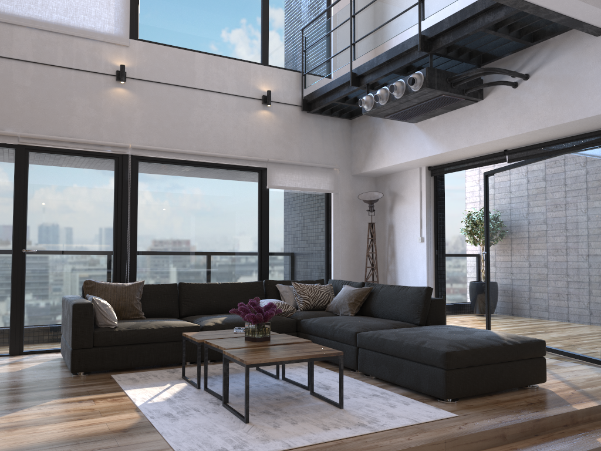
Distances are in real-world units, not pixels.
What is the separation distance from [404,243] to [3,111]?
4.64m

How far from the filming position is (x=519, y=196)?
589cm

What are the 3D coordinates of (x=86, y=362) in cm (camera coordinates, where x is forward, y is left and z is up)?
(414, 170, -102)

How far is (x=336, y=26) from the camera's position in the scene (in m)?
5.98

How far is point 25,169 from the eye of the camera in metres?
5.14

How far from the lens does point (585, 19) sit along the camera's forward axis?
3.76 m

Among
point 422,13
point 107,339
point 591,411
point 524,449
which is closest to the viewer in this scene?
point 524,449

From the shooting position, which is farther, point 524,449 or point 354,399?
point 354,399

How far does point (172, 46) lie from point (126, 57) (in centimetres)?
56

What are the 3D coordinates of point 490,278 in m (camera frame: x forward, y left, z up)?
(6.44, -2.35, -0.55)

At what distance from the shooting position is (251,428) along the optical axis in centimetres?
285

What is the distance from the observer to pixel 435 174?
20.4 feet

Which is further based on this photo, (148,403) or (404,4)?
(404,4)

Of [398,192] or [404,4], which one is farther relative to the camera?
[398,192]

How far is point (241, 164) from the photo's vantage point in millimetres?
6184

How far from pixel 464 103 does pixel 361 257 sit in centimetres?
258

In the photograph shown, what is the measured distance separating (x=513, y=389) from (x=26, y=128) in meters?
4.93

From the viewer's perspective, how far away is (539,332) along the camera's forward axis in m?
5.53

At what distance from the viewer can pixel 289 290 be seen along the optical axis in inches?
224

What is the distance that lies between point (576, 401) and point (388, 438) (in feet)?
5.07

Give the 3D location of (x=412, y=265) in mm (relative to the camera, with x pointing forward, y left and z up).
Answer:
(6426, -1388, -390)

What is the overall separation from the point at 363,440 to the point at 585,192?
3559 millimetres

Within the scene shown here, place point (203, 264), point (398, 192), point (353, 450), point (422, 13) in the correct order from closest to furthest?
1. point (353, 450)
2. point (422, 13)
3. point (203, 264)
4. point (398, 192)
